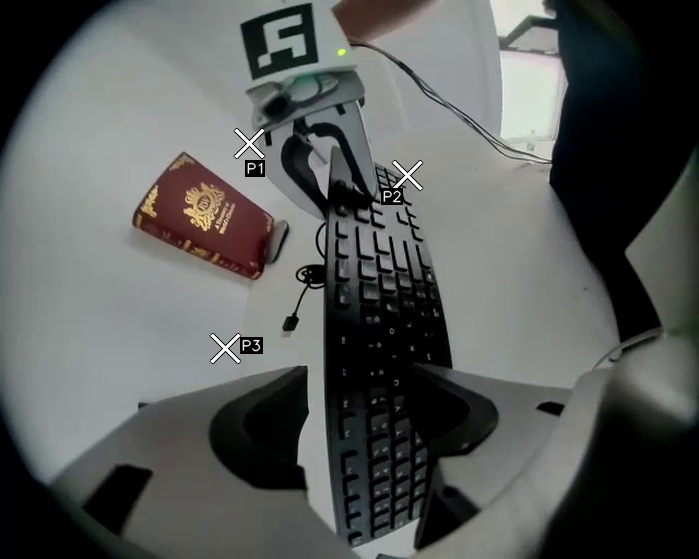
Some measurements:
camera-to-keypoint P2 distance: 238 mm
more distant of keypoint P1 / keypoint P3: keypoint P1
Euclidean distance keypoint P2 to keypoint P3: 474 mm
